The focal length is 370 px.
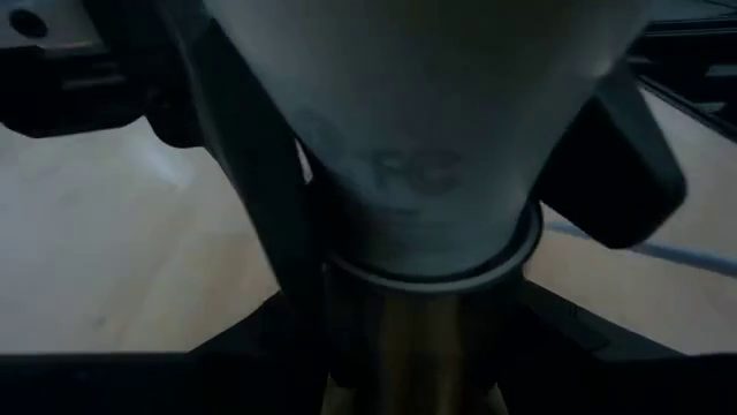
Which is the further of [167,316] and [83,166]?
[83,166]

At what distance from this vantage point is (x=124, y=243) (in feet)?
0.671

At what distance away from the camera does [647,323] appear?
0.496ft

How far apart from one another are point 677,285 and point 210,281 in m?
0.217

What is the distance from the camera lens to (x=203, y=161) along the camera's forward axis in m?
0.274

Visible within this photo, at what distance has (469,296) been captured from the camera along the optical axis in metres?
0.066

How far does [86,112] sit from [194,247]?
0.112 meters

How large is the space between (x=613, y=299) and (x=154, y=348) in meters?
0.196

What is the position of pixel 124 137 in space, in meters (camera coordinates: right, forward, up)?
(-0.207, 0.311, 0.061)

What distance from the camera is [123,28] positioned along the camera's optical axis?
77mm

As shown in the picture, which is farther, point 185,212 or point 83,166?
point 83,166

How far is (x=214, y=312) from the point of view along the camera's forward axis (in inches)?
6.52

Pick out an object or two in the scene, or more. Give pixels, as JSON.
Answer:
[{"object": "metal-coloured stem", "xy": [402, 345]}]

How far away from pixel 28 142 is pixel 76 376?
38.9 cm

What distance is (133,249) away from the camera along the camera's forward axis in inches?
7.91

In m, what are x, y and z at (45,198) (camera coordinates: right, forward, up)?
(-0.215, 0.244, 0.008)

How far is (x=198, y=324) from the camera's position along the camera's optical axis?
0.528 ft

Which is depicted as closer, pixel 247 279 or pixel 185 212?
pixel 247 279
